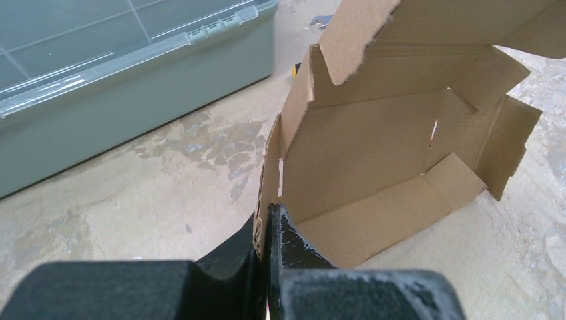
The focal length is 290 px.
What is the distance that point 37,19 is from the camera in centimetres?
23.7

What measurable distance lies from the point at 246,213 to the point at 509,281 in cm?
24.1

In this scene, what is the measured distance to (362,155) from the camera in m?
0.227

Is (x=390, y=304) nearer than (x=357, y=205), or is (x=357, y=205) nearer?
(x=390, y=304)

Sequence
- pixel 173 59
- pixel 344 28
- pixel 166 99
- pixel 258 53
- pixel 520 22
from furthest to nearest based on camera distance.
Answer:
pixel 258 53
pixel 166 99
pixel 173 59
pixel 520 22
pixel 344 28

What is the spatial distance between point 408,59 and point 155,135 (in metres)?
0.319

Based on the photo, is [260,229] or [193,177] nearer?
[260,229]

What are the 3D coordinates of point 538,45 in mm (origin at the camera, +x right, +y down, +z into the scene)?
(167, -78, 188)

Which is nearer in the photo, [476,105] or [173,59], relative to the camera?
[476,105]

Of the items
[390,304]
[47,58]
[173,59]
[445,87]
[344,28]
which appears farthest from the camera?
[173,59]

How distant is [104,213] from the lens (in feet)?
1.019

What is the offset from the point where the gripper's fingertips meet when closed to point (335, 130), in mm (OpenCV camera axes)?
(41, -46, 48)

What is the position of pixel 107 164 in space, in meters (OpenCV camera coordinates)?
(-0.222, 0.002, 0.352)

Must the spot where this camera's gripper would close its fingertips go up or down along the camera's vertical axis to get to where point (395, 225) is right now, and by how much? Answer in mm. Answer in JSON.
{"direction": "down", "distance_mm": 31}

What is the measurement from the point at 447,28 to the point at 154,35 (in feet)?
0.874

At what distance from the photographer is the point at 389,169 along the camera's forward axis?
258mm

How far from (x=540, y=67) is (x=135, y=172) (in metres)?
0.550

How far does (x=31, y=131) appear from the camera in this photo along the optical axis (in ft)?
0.942

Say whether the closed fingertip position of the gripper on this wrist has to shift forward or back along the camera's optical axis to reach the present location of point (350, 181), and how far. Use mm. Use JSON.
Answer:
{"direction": "forward", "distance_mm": 88}

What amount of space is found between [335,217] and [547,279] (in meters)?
0.184

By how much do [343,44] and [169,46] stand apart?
24.6cm

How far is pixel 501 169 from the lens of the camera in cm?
25.9

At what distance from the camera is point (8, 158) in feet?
0.971

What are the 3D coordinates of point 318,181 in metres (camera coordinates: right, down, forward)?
(0.023, 0.014, 0.215)

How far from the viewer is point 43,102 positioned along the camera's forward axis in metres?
0.266

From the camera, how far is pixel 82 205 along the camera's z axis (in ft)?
1.045

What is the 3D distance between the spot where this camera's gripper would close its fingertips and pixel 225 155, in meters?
0.210
